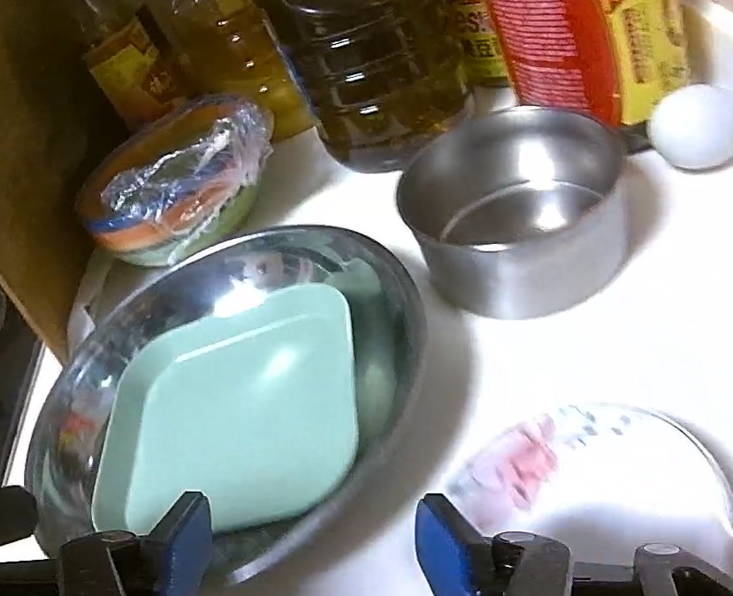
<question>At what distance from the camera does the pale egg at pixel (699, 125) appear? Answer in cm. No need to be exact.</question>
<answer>Roughly 31 cm</answer>
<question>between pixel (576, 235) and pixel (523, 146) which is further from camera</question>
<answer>Pixel (523, 146)</answer>
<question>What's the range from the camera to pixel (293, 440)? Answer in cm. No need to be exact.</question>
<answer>Roughly 30 cm</answer>
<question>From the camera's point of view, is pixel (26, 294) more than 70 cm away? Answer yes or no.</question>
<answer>No</answer>
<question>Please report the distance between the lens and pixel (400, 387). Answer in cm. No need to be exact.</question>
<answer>Roughly 26 cm</answer>
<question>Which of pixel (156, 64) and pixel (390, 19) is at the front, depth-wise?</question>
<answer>Pixel (390, 19)</answer>
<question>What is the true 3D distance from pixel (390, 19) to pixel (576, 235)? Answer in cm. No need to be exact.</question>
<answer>Roughly 19 cm</answer>
